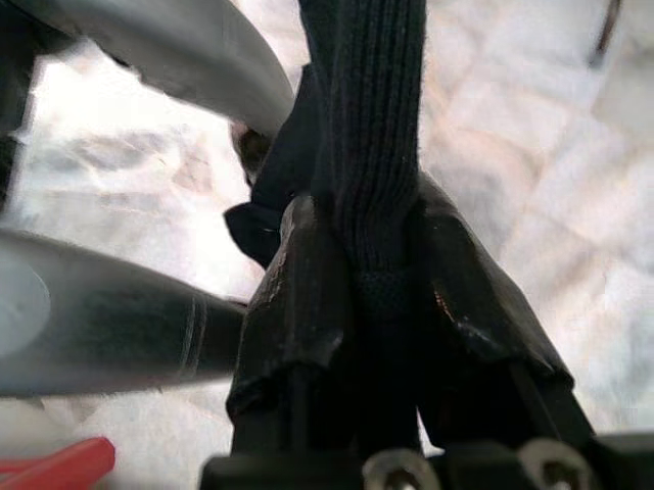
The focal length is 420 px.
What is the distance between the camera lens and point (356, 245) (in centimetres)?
6.6

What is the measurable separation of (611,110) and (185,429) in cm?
106.6

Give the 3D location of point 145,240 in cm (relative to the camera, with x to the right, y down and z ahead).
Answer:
(-39.1, 0.4, 87.7)

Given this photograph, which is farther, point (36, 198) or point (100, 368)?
point (36, 198)

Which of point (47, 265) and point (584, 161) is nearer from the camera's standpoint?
point (47, 265)

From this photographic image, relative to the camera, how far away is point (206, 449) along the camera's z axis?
0.760 meters

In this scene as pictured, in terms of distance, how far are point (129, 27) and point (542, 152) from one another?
80.2 centimetres

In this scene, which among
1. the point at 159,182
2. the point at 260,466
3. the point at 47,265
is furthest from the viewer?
the point at 159,182

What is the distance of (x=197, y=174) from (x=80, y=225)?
287mm

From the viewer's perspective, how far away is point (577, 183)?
0.812 meters

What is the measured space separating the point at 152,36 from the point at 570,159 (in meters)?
0.818

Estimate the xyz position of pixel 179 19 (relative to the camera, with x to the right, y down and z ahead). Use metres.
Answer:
(-0.108, -0.159, 0.296)

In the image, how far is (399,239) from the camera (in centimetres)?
6.6

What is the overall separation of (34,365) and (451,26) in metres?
1.011

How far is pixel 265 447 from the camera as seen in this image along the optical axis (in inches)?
2.59

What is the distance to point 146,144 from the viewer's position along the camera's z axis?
3.058 feet

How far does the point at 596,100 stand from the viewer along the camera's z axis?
85.5 centimetres

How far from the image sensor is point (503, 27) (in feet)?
3.036

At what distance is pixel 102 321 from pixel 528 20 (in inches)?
41.40

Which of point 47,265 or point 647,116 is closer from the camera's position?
point 47,265

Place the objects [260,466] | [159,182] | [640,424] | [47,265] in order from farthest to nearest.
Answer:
[159,182] → [640,424] → [47,265] → [260,466]

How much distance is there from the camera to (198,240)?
2.823 feet

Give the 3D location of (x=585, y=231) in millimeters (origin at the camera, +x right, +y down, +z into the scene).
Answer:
(499, -14, 789)
